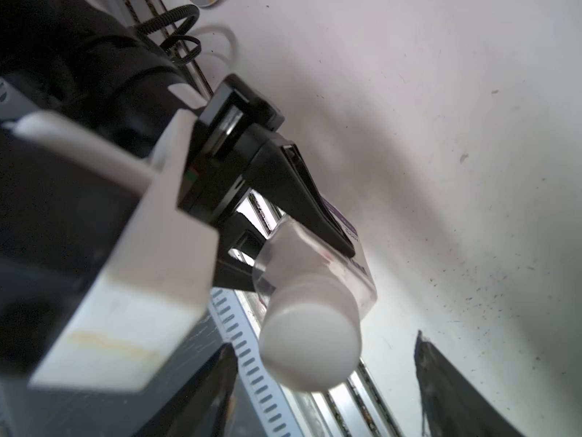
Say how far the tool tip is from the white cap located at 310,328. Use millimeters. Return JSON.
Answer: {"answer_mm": 17}
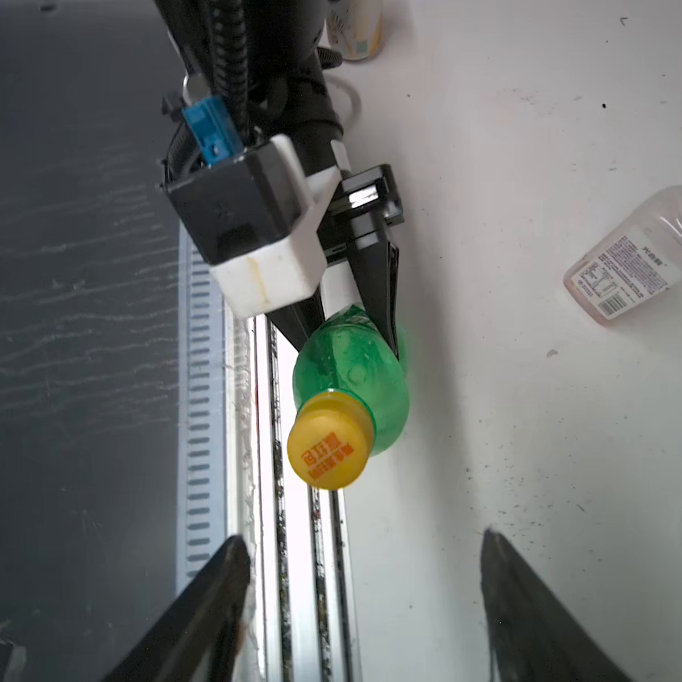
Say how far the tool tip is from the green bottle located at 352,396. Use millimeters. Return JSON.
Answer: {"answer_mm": 58}
